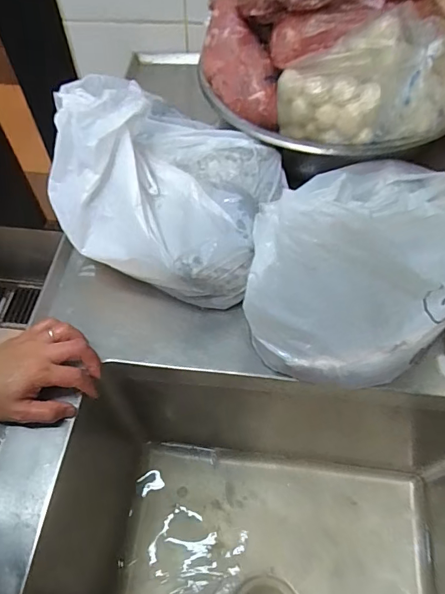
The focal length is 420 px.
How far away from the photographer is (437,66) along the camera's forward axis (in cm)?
51.9

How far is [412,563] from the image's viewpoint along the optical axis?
62.7 cm

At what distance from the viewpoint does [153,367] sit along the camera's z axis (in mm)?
493

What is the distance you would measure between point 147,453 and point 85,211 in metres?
0.464

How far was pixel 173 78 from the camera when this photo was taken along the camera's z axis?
86.6 centimetres

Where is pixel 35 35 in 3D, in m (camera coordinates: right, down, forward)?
(-0.395, -0.539, 0.928)

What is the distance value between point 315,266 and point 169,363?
0.672 ft

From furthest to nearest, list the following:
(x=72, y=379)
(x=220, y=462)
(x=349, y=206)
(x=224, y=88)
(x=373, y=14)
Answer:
(x=220, y=462) > (x=224, y=88) > (x=373, y=14) > (x=72, y=379) > (x=349, y=206)

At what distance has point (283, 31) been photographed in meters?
0.554

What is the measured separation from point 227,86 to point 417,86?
22.6cm

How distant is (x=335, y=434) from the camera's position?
64.6 cm

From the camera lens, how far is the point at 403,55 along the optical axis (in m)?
0.500

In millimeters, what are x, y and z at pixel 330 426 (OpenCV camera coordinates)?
(159, 194, 609)

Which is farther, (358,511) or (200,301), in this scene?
(358,511)

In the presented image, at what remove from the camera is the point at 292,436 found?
67.2 cm

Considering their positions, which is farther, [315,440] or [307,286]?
[315,440]

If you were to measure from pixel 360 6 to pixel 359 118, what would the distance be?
0.382 ft

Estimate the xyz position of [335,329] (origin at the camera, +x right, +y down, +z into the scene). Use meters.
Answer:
(0.113, 0.035, 0.426)

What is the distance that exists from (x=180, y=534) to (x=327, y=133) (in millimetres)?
647

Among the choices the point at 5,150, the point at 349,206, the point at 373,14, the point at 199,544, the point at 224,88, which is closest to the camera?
the point at 349,206

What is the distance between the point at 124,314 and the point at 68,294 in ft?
0.262

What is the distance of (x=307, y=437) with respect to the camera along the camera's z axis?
2.214 feet

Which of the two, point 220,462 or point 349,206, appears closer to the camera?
point 349,206
